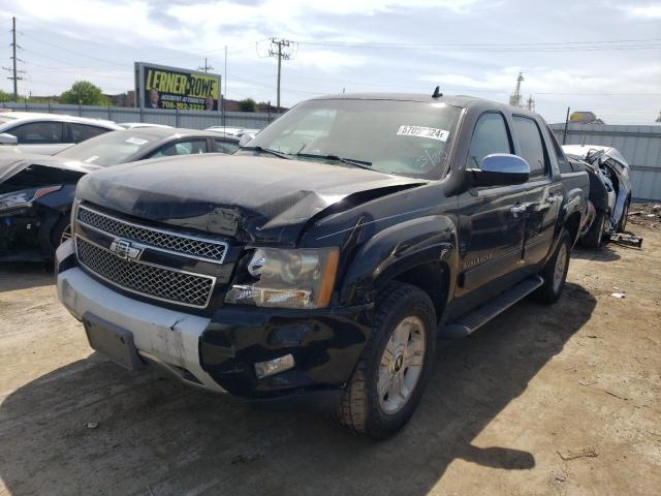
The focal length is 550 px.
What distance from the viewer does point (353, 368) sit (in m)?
2.52

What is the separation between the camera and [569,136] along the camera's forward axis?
18.2m

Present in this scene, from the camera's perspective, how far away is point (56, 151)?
740cm

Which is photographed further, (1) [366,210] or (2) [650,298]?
(2) [650,298]

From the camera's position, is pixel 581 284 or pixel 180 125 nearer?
pixel 581 284

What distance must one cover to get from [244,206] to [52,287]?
11.7 ft

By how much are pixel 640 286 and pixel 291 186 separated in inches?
228

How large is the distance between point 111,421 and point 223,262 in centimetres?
132

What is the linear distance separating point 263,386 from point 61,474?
3.48ft

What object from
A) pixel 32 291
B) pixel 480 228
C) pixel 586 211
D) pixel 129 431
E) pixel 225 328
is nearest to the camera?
pixel 225 328

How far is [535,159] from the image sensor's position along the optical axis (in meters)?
4.65

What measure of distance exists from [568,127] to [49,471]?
18836 millimetres

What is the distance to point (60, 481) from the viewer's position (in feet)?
8.11

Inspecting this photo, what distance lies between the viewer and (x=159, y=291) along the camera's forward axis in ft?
8.21

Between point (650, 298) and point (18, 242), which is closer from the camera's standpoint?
point (18, 242)

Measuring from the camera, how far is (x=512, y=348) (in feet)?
14.7

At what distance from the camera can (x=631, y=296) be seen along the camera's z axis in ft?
20.7

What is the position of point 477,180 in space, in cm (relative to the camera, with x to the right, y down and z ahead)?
(90, -41, 337)

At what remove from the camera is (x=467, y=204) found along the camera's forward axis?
3357 millimetres

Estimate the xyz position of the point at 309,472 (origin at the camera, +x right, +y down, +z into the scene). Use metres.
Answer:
(-0.10, 1.09, 2.67)

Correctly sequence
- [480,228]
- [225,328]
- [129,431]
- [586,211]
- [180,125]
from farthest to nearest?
[180,125] > [586,211] > [480,228] > [129,431] > [225,328]

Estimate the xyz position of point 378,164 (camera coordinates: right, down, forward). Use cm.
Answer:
(29, -51, 334)

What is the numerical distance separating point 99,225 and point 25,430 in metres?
1.12
